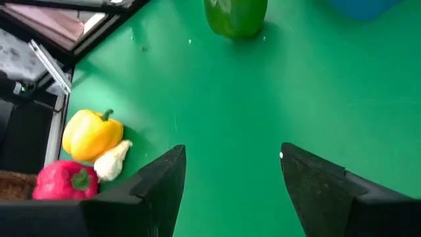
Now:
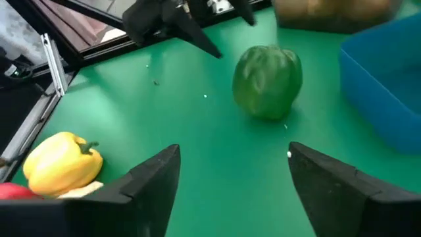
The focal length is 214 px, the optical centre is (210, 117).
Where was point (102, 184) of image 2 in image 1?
[129, 142]
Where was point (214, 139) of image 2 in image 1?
[207, 73]
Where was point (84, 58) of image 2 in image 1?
[75, 53]
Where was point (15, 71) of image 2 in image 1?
[21, 87]
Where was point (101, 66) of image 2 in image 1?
[91, 56]
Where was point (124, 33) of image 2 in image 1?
[102, 16]
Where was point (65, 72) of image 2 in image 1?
[64, 72]
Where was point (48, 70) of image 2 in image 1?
[49, 76]
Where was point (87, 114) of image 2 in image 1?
[97, 98]
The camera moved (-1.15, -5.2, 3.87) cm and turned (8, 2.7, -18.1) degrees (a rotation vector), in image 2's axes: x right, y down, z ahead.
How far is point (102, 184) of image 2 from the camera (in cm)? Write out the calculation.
Same point in image 1: (129, 142)
Lens distortion: small
Without the rotation = (129, 142) rotated by (-8, -2.7, 18.1) degrees = (107, 144)
Shift in y = 144 - 184 = -40 px
Pixels from centre = 144 - 117 = 27 px
Depth = (focal length × move down - pixels from centre × move ahead) / shift = (214 × (-5.2) - 27 × 3.87) / (-40) = (-1112.8 - 104.49) / (-40) = -1217.29 / (-40) = 30.4 cm
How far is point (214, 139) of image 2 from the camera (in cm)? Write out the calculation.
Same point in image 1: (207, 73)
Lens distortion: small
Without the rotation = (207, 73) rotated by (-8, -2.7, 18.1) degrees = (206, 103)
Shift in y = 103 - 139 = -36 px
Pixels from centre = 103 - 117 = -14 px
Depth = (focal length × move down - pixels from centre × move ahead) / shift = (214 × (-5.2) - (-14) × 3.87) / (-36) = (-1112.8 - (-54.18)) / (-36) = -1058.62 / (-36) = 29.4 cm
